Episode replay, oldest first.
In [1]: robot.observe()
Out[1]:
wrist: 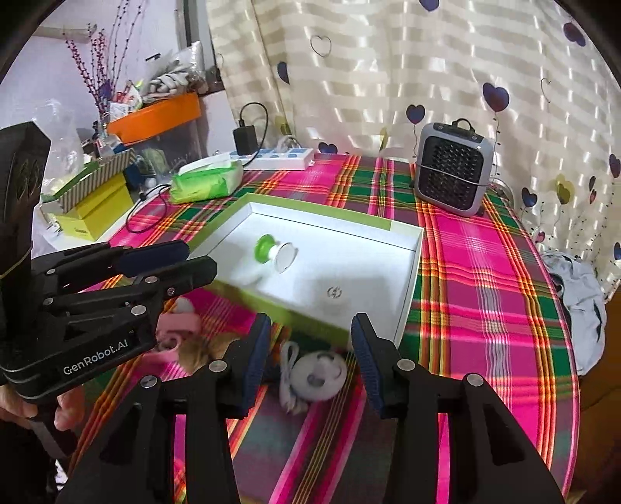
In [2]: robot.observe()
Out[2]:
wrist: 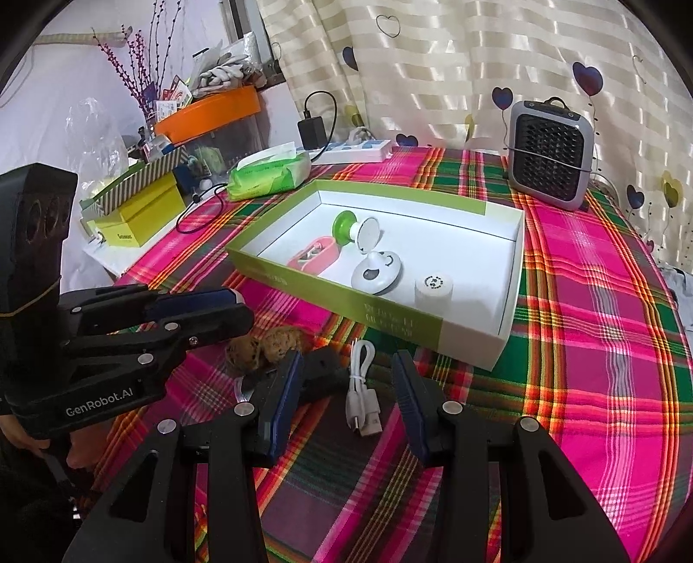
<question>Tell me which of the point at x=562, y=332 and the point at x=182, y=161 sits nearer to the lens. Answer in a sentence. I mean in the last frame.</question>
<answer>The point at x=562, y=332 is nearer.</answer>
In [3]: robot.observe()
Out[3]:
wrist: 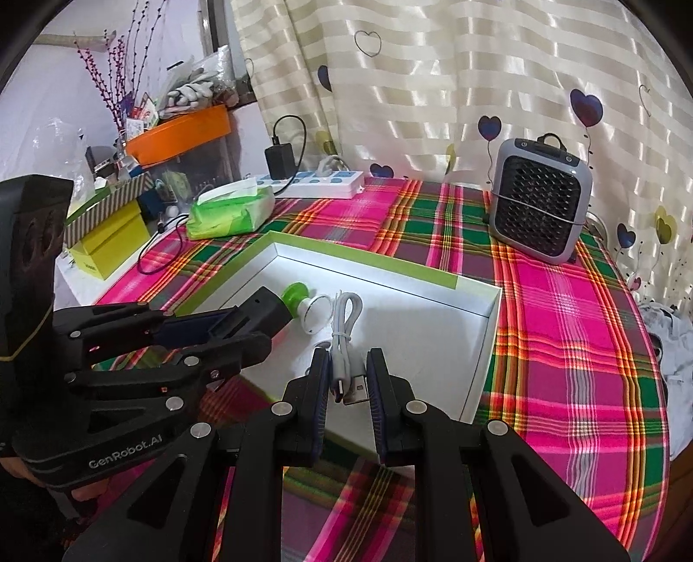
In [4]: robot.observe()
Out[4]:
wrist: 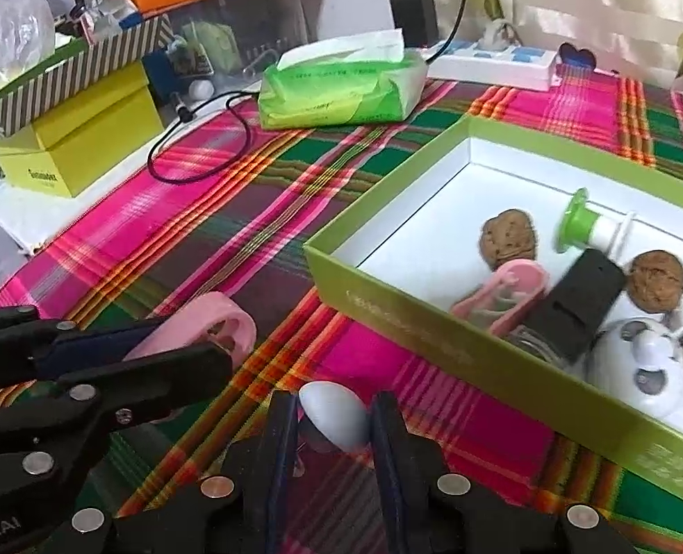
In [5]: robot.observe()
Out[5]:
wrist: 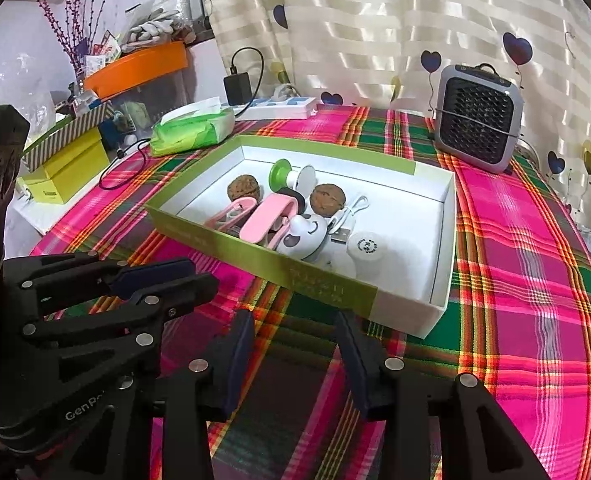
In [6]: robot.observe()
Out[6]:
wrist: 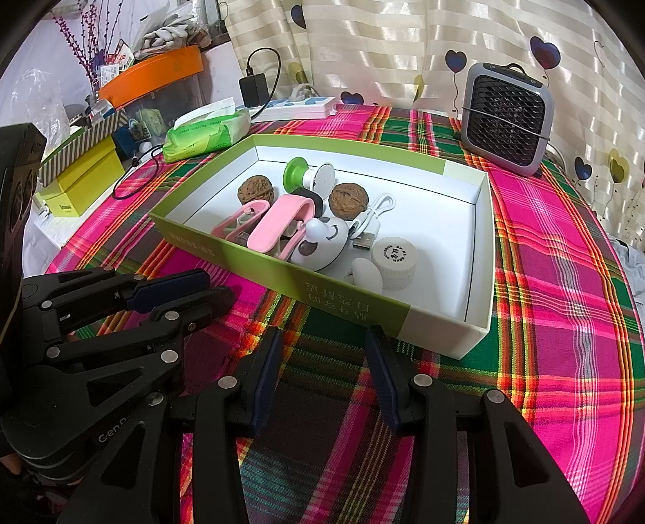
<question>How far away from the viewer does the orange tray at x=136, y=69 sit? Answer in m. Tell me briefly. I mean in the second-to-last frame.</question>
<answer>Approximately 0.363 m.</answer>
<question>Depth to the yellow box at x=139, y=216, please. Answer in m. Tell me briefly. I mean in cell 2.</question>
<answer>Somewhere near 0.383 m.</answer>
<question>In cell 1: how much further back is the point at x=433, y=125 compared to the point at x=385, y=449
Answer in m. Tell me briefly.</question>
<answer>Estimated 0.148 m.</answer>
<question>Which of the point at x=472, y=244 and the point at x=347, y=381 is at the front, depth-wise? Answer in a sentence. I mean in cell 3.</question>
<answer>The point at x=347, y=381 is in front.</answer>
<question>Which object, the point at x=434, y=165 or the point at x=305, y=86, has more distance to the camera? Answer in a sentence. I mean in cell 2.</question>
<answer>That's the point at x=305, y=86.</answer>
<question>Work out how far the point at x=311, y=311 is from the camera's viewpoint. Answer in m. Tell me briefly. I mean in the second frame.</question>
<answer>0.204 m, roughly.</answer>
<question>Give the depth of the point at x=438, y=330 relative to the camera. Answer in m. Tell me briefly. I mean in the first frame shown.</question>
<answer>Approximately 0.189 m.</answer>
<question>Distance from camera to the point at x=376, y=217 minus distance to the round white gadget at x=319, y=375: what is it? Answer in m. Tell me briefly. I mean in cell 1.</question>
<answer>Looks like 0.106 m.</answer>
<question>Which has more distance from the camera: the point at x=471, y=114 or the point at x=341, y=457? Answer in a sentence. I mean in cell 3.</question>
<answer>The point at x=471, y=114 is the farther one.</answer>
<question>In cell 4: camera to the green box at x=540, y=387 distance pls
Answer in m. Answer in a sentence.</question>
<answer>The camera is 0.124 m from the green box at x=540, y=387.</answer>
